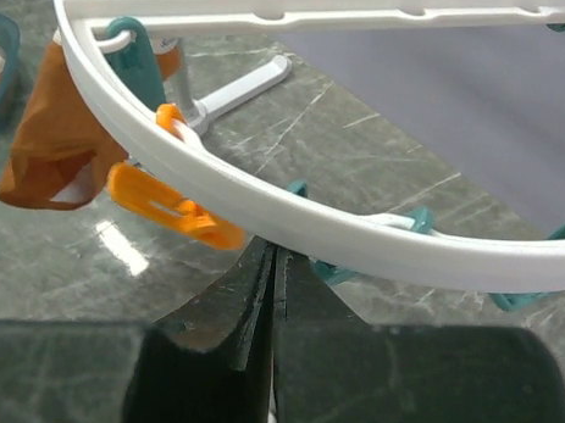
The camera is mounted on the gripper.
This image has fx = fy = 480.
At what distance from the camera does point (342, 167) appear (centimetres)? Maybe 67.4 centimetres.
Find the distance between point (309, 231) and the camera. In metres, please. Its depth is about 0.118 metres.
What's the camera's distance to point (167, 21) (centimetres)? It's about 16.1 centimetres away.
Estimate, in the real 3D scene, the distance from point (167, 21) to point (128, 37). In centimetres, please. Roughly 1.5 centimetres.
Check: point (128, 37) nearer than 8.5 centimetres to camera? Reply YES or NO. NO
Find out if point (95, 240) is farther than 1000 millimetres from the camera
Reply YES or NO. NO
